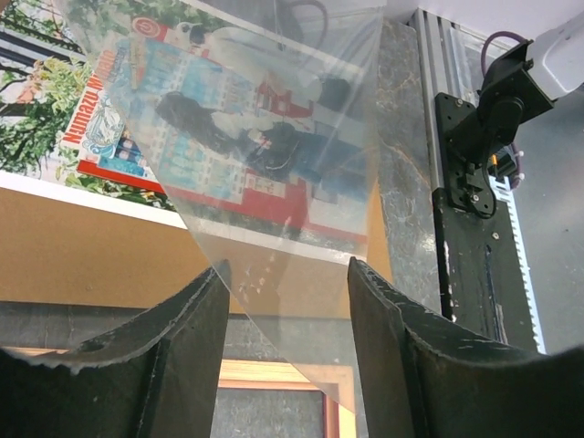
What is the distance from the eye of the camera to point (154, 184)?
1.188ft

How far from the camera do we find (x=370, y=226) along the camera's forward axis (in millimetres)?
445

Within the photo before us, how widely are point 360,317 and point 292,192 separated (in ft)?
1.020

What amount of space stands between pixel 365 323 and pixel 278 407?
25.8 cm

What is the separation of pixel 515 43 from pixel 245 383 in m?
0.770

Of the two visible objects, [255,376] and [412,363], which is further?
[255,376]

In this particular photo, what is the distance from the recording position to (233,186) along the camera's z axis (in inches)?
15.74

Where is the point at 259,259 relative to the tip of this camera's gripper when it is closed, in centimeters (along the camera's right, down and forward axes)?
(-3.0, 2.0, 22.9)

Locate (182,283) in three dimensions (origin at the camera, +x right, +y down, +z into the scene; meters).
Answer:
(-0.092, 0.055, 0.336)

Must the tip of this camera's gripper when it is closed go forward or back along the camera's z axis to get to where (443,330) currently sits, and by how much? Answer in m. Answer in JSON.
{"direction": "back", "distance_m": 0.067}

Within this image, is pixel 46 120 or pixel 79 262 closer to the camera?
pixel 79 262

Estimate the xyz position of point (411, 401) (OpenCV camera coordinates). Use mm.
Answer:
(22, 33, 71)

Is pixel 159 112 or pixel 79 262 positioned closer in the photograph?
pixel 79 262

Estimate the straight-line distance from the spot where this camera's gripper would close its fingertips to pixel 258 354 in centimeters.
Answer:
22.1

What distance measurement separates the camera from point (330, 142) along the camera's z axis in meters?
0.477

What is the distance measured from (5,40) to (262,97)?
250 mm

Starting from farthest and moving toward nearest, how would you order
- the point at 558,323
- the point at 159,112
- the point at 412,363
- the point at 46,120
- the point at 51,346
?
the point at 558,323 → the point at 159,112 → the point at 46,120 → the point at 51,346 → the point at 412,363

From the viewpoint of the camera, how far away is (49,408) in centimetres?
4.4

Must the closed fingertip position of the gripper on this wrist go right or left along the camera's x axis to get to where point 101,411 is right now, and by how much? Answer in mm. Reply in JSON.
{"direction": "left", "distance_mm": 25}

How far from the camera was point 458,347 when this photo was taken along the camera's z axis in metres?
0.071

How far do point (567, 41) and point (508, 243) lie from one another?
24.0 cm

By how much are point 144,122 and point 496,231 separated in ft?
1.449

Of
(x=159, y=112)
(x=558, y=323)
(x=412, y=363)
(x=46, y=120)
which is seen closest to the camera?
(x=412, y=363)

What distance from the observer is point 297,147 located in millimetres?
455

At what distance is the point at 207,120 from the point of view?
419 millimetres

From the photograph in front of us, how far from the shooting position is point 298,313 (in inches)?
14.55

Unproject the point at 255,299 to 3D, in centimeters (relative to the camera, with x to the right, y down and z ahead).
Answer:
(-3.3, 7.4, 36.0)
